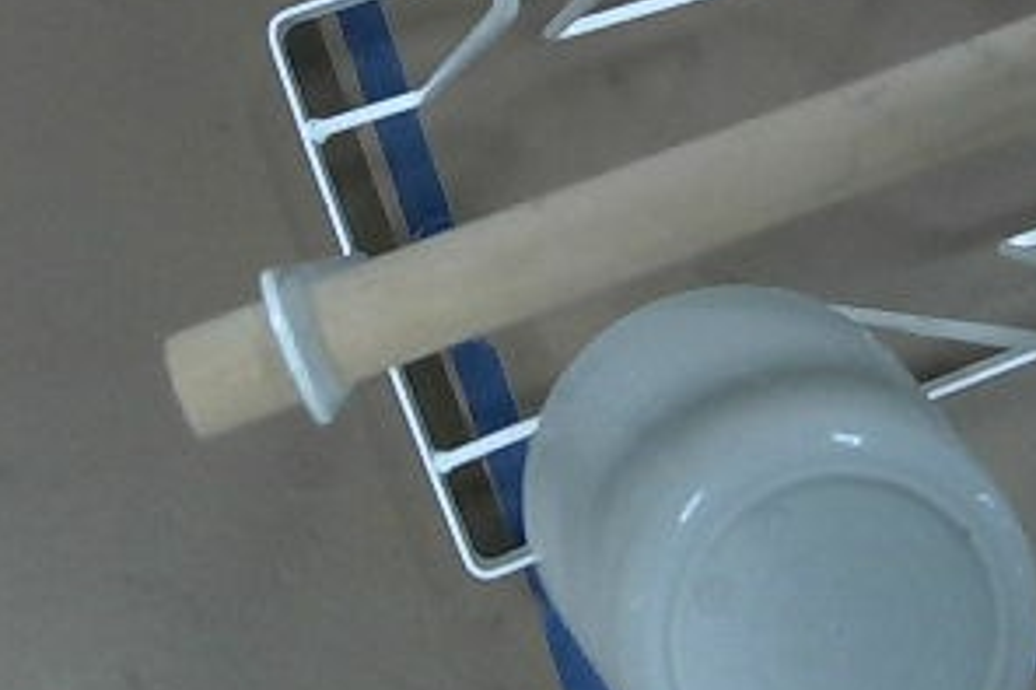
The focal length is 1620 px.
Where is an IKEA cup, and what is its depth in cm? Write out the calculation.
Pixel: (789, 558)
Endpoints: (606, 686), (959, 439)
Apparent span = √((959 − 606)² + (686 − 439)²) = 431 px
Physical span ≈ 5.8 cm
Distance from the camera = focal length × physical span / apparent span = 1620 × 5.8 / 431 = 21.8 cm
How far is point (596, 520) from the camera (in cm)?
22.9
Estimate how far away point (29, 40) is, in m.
0.360
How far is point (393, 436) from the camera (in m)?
0.363
